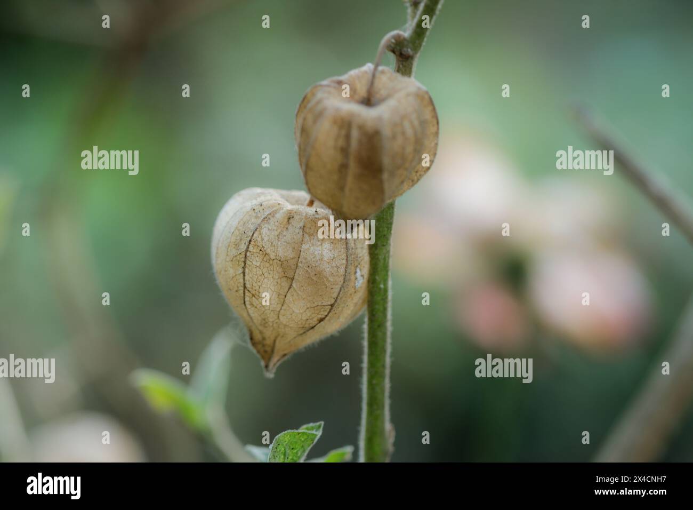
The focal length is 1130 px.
Q: Confirm or deny: the green leaf at pixel (212, 371) is wider than 19 mm.
A: no
Q: What depth would a depth sensor at the camera report for the blurred pink flower at pixel (605, 297) (mm)? Just the number.
A: 408
Q: Give your best guess for how wide the dried physalis husk at pixel (285, 270) is. Report lengths in mm. Just the number.
A: 33
Q: Camera-to-hairy green stem at pixel (377, 344) range (mm)? Just the number.
A: 217
Q: Width across the blurred pink flower at pixel (605, 297), please. Report lengths in mm. Just the number.
A: 46
Q: How far back from the lens is the dried physalis husk at pixel (285, 270) (mm)? Just the number.
A: 222
